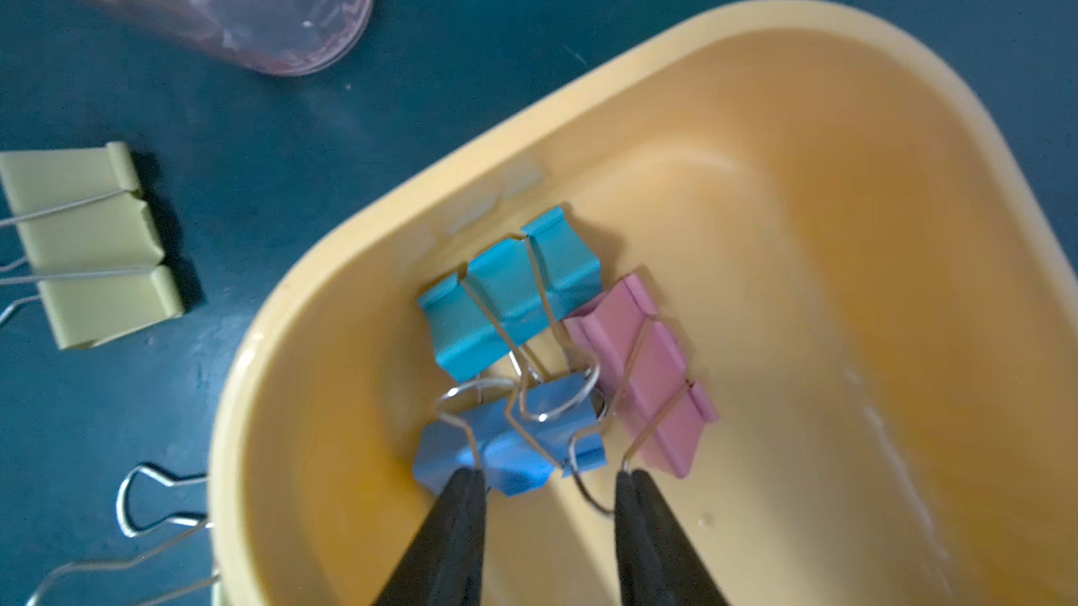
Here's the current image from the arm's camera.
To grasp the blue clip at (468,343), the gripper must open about 1.1in.
